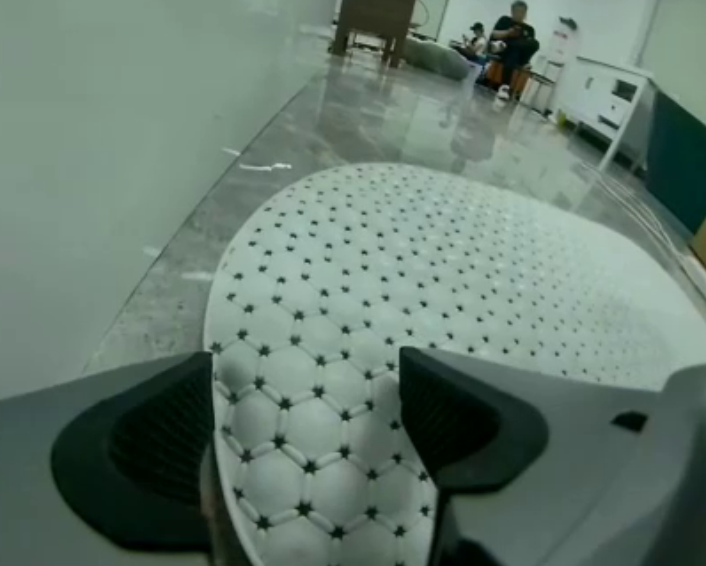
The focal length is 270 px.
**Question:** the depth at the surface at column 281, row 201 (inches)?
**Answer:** 7.3 in

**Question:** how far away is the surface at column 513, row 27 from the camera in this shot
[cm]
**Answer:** 190.7 cm

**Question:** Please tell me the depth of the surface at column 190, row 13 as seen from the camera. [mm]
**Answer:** 84 mm

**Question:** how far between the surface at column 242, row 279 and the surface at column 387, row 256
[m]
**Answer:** 0.094 m

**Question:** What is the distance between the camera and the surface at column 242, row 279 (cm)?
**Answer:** 13.6 cm

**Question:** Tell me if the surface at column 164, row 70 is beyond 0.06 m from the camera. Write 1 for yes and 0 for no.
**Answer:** 1

